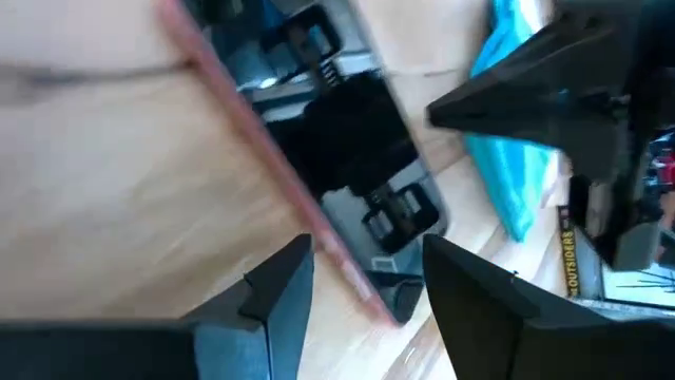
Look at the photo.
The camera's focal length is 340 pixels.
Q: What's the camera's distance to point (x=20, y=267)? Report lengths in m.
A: 0.077
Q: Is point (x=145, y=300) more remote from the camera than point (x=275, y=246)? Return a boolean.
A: False
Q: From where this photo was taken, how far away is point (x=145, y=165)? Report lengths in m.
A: 0.095
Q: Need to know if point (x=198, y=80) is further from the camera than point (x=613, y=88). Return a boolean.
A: False
